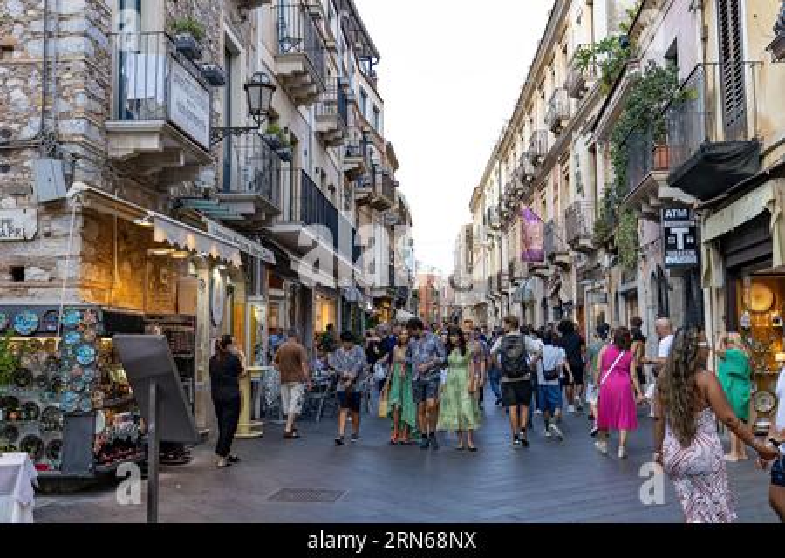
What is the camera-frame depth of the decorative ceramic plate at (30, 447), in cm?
890.6
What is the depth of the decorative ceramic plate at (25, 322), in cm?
912.5
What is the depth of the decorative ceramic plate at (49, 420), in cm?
892.2
